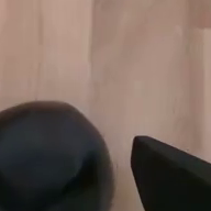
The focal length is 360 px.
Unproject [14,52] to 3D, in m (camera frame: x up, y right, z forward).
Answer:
(0.027, -0.045, 0.175)

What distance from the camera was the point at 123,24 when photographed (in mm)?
184

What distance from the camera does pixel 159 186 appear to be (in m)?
0.097

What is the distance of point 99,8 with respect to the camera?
18.5 cm

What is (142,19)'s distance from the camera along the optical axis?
7.30 inches

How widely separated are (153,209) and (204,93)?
0.293 ft

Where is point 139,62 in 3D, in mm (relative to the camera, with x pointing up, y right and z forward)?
(21, 15, 179)

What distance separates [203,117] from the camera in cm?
17.5

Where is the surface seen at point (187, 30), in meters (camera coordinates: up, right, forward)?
(0.036, 0.038, 0.186)

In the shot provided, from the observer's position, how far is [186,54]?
0.182 metres

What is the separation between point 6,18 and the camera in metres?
0.180

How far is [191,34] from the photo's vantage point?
18.5cm

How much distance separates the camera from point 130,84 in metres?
0.176
